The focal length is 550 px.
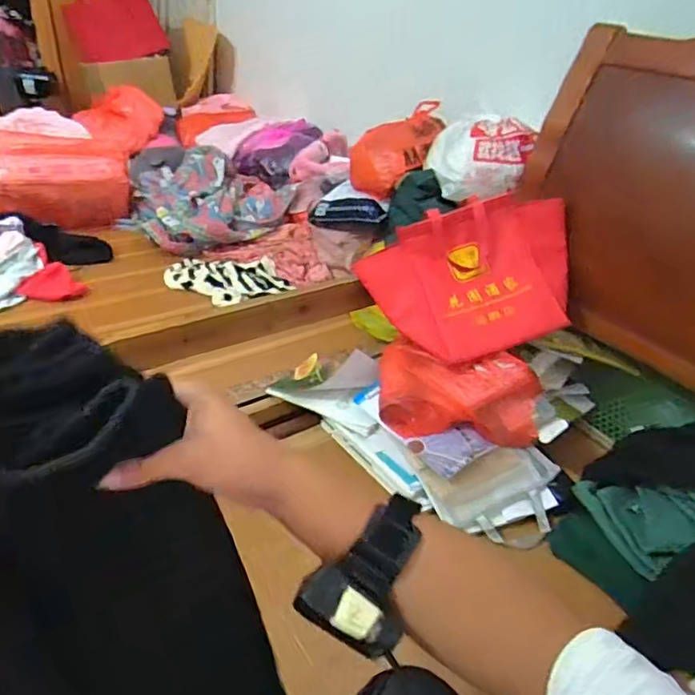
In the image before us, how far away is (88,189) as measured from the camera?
1584 mm

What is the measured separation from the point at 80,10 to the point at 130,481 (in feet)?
8.21

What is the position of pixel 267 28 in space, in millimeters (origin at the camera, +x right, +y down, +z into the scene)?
(-299, -1197, 2045)

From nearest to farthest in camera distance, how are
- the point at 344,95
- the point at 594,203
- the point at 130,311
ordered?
the point at 594,203 < the point at 130,311 < the point at 344,95

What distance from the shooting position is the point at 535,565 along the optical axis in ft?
2.92

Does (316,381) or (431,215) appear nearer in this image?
(431,215)

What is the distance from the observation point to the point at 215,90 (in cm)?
233.2

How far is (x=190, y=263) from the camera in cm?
151.1

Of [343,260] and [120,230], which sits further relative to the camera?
[120,230]

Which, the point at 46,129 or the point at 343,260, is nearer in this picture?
the point at 343,260

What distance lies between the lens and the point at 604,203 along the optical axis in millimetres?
1016

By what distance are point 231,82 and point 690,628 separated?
233.2 cm

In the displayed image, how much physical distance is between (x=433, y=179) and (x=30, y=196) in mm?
1134

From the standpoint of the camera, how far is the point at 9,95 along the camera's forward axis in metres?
2.13

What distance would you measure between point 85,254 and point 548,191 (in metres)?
1.17

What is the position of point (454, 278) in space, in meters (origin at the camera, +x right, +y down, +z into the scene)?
(0.206, -0.133, 1.050)

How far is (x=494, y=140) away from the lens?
3.726 feet

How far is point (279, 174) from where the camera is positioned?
5.948 feet

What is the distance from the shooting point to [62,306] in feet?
4.38

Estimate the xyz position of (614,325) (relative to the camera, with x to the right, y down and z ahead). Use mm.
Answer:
(548, -45, 1118)

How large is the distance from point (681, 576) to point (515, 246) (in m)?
0.62

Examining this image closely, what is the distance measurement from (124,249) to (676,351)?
144.1cm

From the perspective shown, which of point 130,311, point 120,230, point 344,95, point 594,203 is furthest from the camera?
point 344,95
